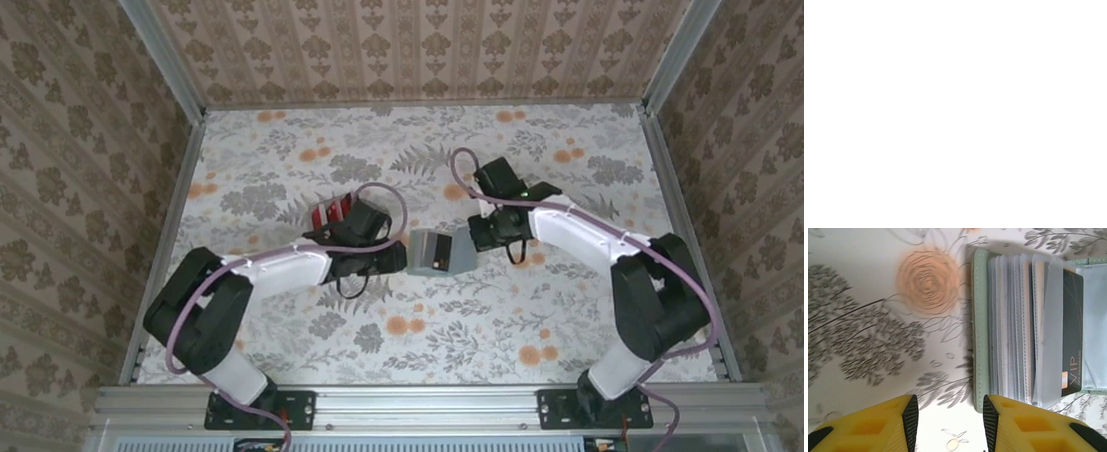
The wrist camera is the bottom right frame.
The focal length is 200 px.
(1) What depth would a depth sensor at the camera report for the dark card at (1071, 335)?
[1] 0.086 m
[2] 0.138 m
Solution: [2] 0.138 m
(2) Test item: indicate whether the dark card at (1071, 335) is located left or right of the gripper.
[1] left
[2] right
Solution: [2] right
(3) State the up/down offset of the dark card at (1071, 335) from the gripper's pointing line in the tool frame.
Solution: up 0.008 m
